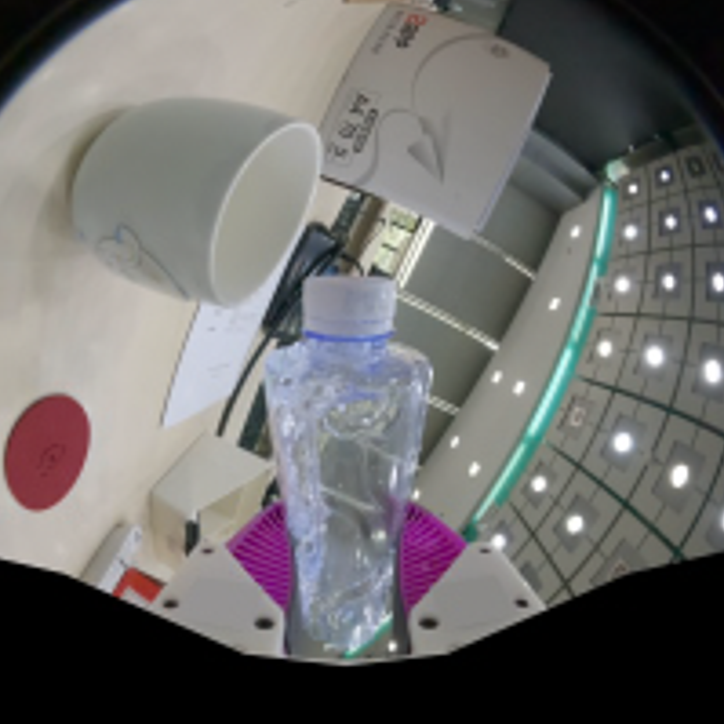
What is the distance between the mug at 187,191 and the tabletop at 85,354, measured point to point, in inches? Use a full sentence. The distance separating the mug at 187,191 and the tabletop at 85,354 is roughly 5.8 in.
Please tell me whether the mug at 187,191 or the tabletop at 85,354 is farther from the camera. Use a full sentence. Of the mug at 187,191 and the tabletop at 85,354, the one with the larger depth is the tabletop.
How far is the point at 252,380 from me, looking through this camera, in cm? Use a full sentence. The distance between the lens and the point at 252,380 is 59.4 cm.
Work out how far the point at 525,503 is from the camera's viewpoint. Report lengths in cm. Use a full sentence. The distance between the lens and the point at 525,503 is 260.7 cm.
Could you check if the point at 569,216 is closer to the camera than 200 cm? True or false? false
